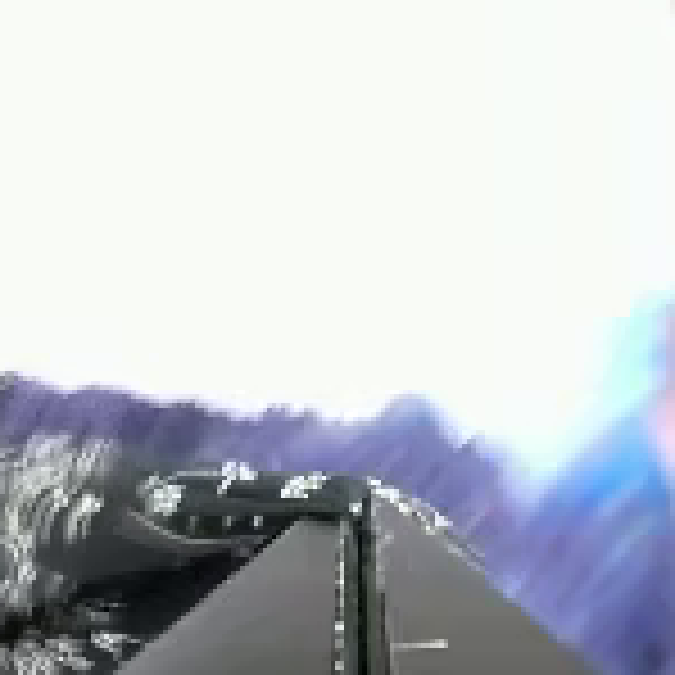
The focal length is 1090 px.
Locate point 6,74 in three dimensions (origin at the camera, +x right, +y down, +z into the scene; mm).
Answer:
(-200, -159, 649)

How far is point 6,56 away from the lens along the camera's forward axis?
655 millimetres

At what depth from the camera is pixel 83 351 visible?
0.59m

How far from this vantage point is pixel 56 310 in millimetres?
596

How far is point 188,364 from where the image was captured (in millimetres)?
623

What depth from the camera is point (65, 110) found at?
0.66m

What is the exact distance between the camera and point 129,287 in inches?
24.76

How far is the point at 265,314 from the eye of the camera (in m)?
0.67

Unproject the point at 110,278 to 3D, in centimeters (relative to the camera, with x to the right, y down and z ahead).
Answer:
(-13.1, -3.4, 62.5)

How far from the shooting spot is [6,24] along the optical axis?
66.4 centimetres

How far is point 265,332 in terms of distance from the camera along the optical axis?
2.179 ft
